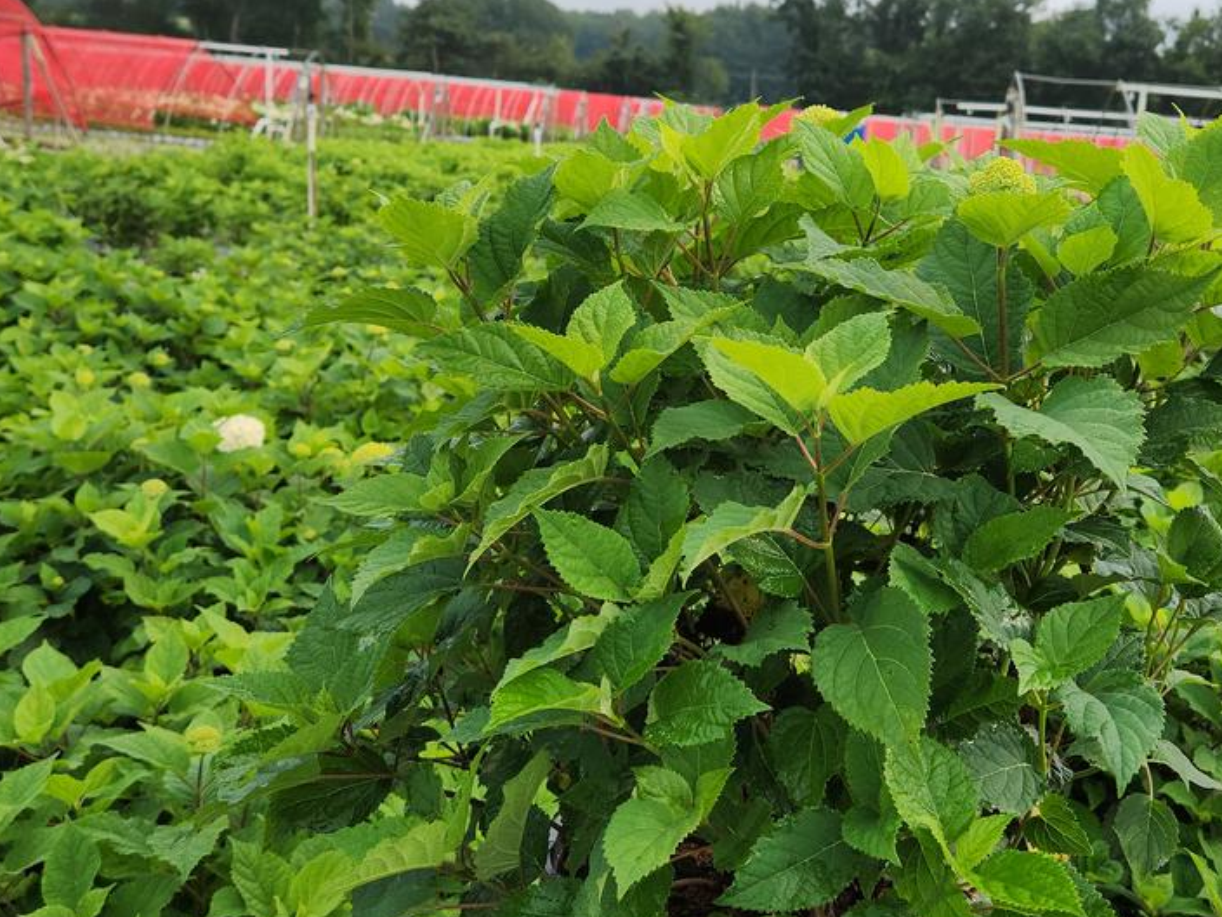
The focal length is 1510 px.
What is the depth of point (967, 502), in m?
0.966
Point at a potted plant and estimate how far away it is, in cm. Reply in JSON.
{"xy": [799, 582], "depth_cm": 93.1}
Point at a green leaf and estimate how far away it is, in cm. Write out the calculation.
Location: (896, 290)
Edge pixels: (808, 261), (978, 325)
Apparent size = √((978 − 808)² + (325 − 261)²) = 182 px
Real size ≈ 11.4 cm
Distance = focal length × real size / apparent size = 1510 × 11.4 / 182 = 94.6 cm
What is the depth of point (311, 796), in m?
1.022
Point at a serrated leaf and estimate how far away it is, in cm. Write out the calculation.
Location: (1115, 315)
Edge pixels: (1038, 341), (1210, 282)
Apparent size = √((1210 − 1038)² + (341 − 282)²) = 182 px
Real size ≈ 11.4 cm
Distance = focal length × real size / apparent size = 1510 × 11.4 / 182 = 94.6 cm
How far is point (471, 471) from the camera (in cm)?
99.6
